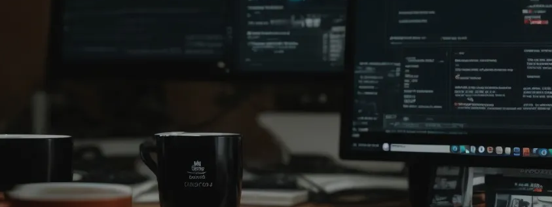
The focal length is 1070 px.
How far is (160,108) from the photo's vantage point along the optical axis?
2.21 m

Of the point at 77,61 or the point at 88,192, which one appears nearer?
the point at 88,192

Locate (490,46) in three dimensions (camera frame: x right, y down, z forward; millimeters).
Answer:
(205, -54, 1008)

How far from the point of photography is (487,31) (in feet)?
3.31

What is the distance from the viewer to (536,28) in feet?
3.23

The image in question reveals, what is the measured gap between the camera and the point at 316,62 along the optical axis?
147cm

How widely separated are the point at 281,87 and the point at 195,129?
186 millimetres

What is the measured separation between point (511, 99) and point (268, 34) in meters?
0.57

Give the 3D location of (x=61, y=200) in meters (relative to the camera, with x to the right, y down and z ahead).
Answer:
(-0.13, 0.06, 0.67)

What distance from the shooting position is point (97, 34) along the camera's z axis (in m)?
1.66

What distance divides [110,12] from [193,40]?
0.51 feet

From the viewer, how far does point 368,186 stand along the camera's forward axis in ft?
4.79

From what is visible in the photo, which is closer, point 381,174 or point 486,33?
point 486,33

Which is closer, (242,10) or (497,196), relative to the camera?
(497,196)

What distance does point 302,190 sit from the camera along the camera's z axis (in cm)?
138

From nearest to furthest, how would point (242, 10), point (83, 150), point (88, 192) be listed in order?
point (88, 192), point (242, 10), point (83, 150)

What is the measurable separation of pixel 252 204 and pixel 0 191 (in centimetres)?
35

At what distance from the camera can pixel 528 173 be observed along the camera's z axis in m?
1.02

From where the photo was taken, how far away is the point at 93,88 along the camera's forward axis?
7.63 ft

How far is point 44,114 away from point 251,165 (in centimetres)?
41

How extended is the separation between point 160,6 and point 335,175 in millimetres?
364

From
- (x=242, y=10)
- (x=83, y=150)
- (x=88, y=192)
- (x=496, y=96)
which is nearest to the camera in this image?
(x=88, y=192)

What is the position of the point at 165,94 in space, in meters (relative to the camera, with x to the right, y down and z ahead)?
(-0.23, -0.02, 2.23)
